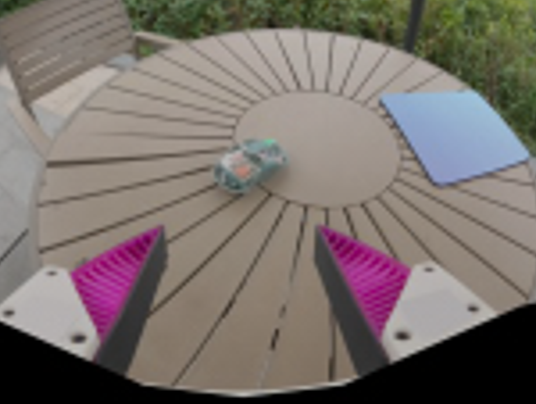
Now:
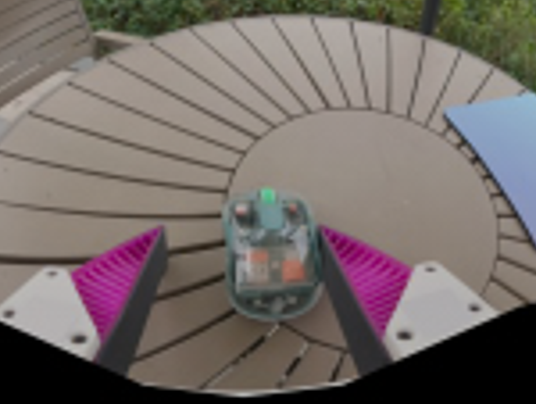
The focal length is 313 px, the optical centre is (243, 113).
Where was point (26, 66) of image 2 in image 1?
[78, 56]
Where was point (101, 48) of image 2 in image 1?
[140, 46]
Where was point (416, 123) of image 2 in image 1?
[357, 102]
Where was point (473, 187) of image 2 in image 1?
[387, 140]
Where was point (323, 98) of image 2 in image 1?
[297, 83]
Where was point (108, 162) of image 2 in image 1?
[166, 113]
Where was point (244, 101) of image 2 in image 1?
[248, 84]
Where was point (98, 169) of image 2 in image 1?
[159, 116]
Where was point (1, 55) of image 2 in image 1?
[57, 45]
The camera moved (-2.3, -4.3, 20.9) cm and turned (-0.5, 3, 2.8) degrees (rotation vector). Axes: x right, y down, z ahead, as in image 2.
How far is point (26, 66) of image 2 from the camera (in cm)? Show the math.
Same point in image 1: (78, 56)
Lens distortion: too large to triangulate
Estimated depth ≈ 67.9 cm
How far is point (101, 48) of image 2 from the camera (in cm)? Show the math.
Same point in image 1: (140, 46)
Lens distortion: too large to triangulate
Estimated depth ≈ 86.0 cm
